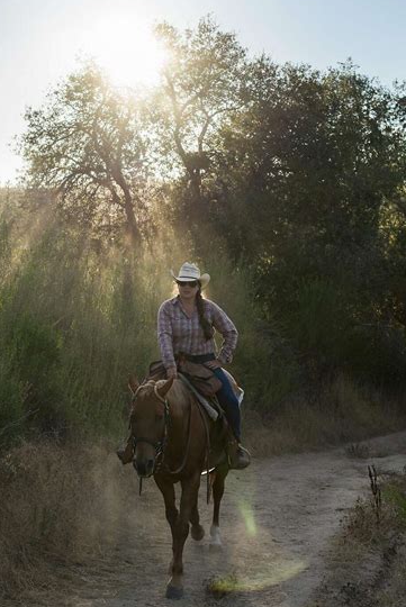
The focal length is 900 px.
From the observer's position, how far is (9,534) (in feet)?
26.7

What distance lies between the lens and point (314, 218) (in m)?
26.6

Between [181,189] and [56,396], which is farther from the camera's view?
[181,189]

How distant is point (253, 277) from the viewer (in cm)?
2437

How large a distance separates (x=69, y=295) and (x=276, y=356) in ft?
26.2

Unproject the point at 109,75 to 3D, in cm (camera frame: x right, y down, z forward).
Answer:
(-290, -708, 2801)

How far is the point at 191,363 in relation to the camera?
8.90m

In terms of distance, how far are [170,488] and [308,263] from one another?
17.5m

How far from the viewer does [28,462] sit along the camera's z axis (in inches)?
379

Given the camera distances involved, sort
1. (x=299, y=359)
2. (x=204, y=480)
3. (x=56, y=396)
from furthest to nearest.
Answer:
1. (x=299, y=359)
2. (x=204, y=480)
3. (x=56, y=396)

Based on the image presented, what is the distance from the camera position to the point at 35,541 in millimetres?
8392

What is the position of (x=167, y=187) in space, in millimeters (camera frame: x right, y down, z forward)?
(-1125, -3637, 28191)

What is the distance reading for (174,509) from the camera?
825 centimetres

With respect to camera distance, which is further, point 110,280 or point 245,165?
point 245,165

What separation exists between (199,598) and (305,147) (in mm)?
20556

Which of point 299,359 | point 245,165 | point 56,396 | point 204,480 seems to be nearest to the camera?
point 56,396

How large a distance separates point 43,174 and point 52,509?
66.0ft

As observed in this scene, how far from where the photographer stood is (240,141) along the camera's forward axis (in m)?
27.5

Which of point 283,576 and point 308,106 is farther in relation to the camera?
point 308,106

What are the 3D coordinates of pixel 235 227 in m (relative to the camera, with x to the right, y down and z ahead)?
(0.94, -2.18, 26.00)

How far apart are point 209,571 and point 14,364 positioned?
3764mm

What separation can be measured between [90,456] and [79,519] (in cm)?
209

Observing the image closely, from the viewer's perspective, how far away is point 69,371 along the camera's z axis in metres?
12.7
